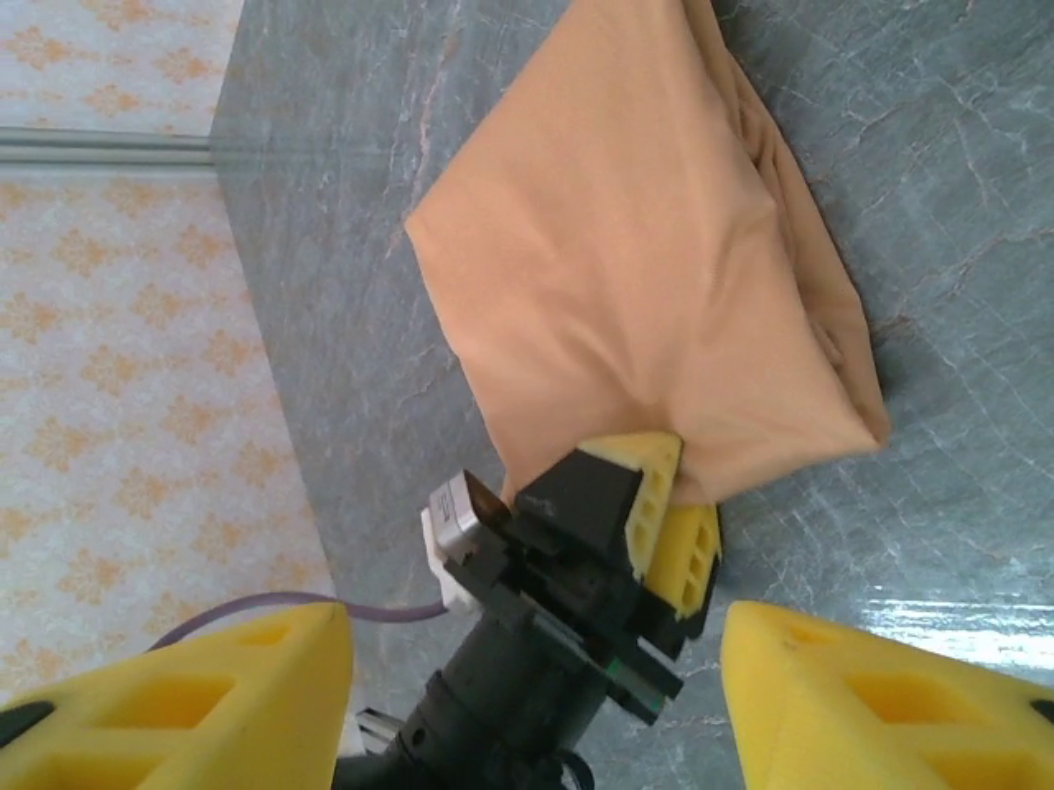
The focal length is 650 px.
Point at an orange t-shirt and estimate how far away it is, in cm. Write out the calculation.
Position in the image: (643, 247)
Edge pixels: (548, 38), (719, 499)
Apparent span = sqrt((719 - 548)^2 + (499 - 38)^2) = 492 px
Physical span: about 20.3 cm
Distance = focal length * physical span / apparent span = 650 * 20.3 / 492 = 26.8 cm
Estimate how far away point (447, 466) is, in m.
0.47
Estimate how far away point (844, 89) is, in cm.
20.5
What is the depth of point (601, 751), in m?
0.38
